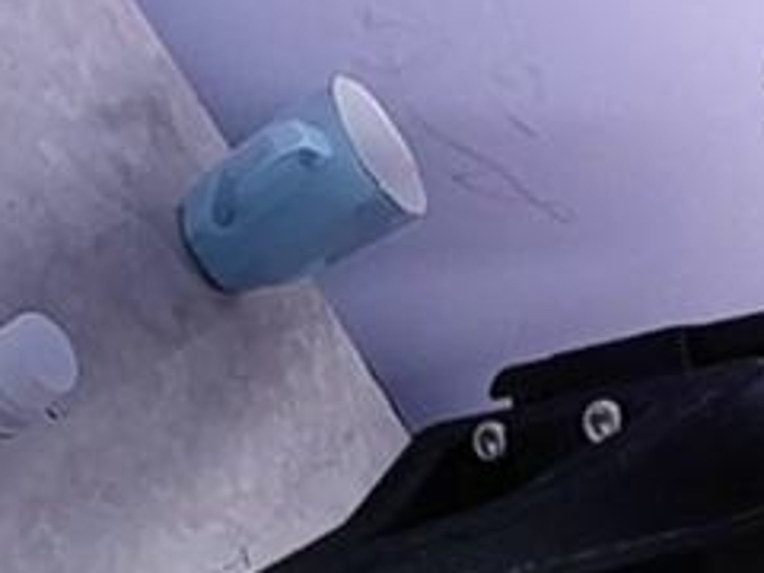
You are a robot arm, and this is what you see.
- If this photo were rotated 90 degrees clockwise, would the pale blue ceramic mug be above or below the white bottle at pixel <7, 383>?
- Below
- If you slide a sheet of paper up over the printed photo from its bottom edge, which of the white bottle at pixel <7, 383> or the pale blue ceramic mug gets hidden first?
- The white bottle
- If this image were mirrored top-to-bottom, would the white bottle at pixel <7, 383> then be to the right or left of the pale blue ceramic mug?
- Left
- Would you advise leaving a bigger empty area for the pale blue ceramic mug than for the white bottle at pixel <7, 383> on a desk?
- Yes
- Would someone be mistaken to describe the white bottle at pixel <7, 383> as smaller than the pale blue ceramic mug?
- No
- Suppose scene points in front of the lens get negative z values. Which object's z is the minimum of the two, the pale blue ceramic mug or the white bottle at pixel <7, 383>?
- The pale blue ceramic mug
